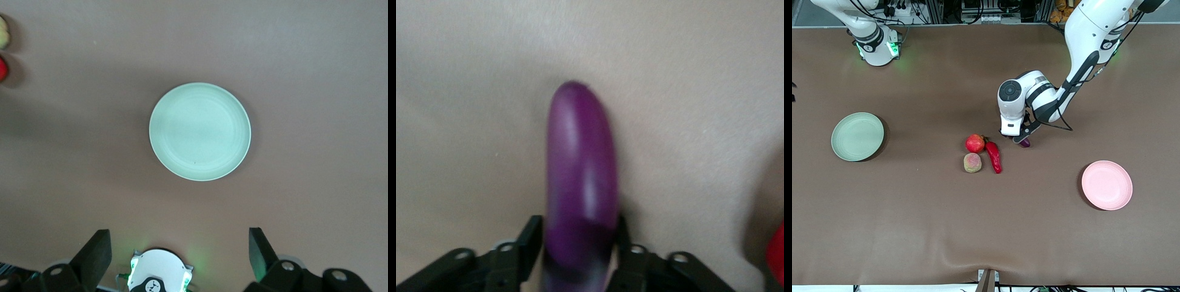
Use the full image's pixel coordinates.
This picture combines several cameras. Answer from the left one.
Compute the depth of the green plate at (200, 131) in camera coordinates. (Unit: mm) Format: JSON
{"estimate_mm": 534}

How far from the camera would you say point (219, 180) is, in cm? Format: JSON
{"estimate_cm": 57.7}

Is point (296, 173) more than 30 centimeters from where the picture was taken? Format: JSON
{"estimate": true}

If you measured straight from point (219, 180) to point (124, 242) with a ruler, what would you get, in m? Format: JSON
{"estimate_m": 0.360}

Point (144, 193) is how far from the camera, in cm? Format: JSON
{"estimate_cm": 62.3}

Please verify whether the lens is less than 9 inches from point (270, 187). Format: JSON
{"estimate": false}

